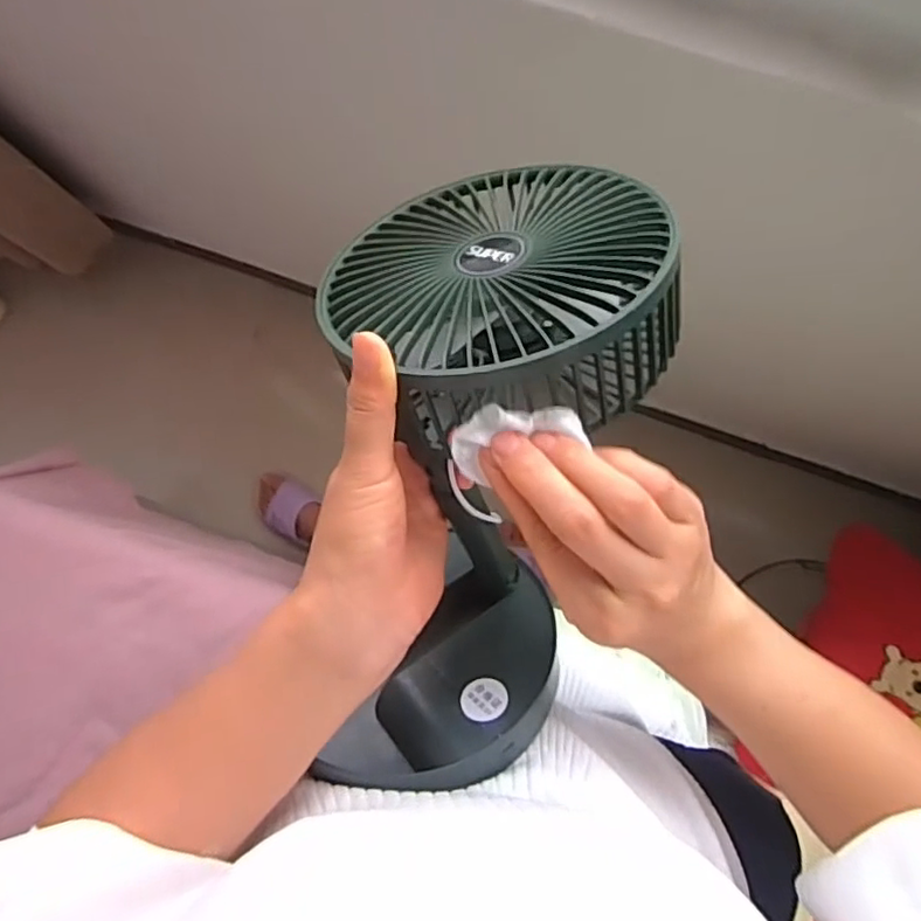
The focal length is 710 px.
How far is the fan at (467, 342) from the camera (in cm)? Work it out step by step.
Opposite edges: (490, 171), (486, 780)
Real size ≈ 29.3 cm
Size in pixels = sqrt((490 - 486)^2 + (780 - 171)^2) = 609 px
Distance from the camera = focal length * real size / size in pixels = 710 * 29.3 / 609 = 34.2 cm
